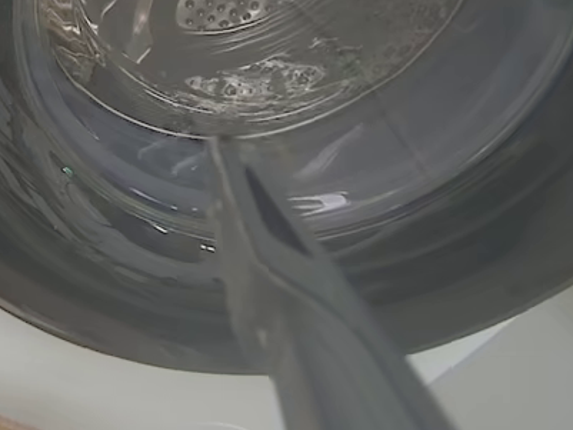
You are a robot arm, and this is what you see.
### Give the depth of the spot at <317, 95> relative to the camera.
about 48.6 cm

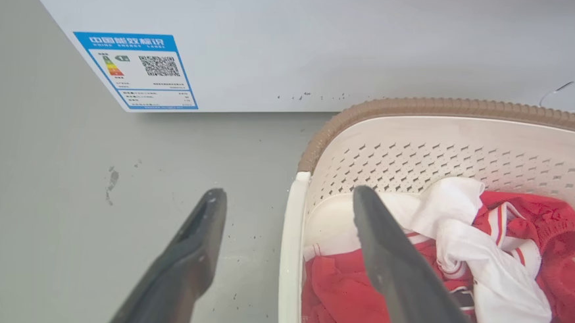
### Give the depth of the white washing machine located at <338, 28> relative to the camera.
about 24.2 cm

